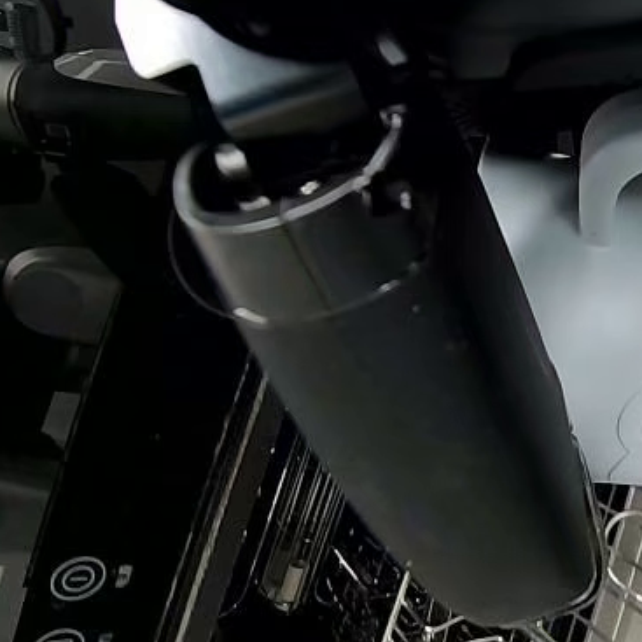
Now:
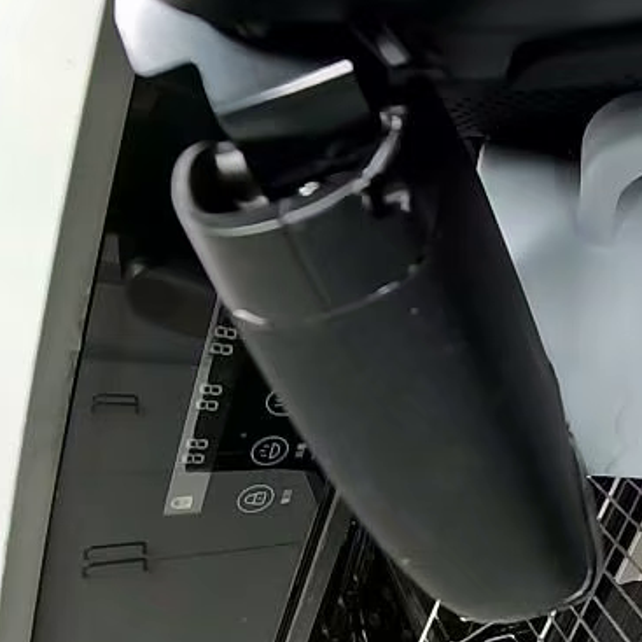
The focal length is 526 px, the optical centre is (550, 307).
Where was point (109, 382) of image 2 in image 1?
out of view
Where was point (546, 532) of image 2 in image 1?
on the gripper
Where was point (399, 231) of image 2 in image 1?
on the gripper
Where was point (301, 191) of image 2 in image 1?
on the gripper
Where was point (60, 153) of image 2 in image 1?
out of view
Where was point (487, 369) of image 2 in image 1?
on the gripper
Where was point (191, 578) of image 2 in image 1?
out of view
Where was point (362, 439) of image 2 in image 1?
on the gripper
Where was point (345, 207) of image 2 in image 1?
on the gripper
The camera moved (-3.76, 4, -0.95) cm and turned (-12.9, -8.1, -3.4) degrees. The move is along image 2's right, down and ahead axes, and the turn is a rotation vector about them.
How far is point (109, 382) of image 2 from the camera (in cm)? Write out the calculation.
Match in image 1: out of view, so can't triangulate
Estimated depth ≈ 16.4 cm
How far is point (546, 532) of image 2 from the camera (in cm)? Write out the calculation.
Match in image 1: it moves with the camera, so can't triangulate
Estimated depth ≈ 8.4 cm
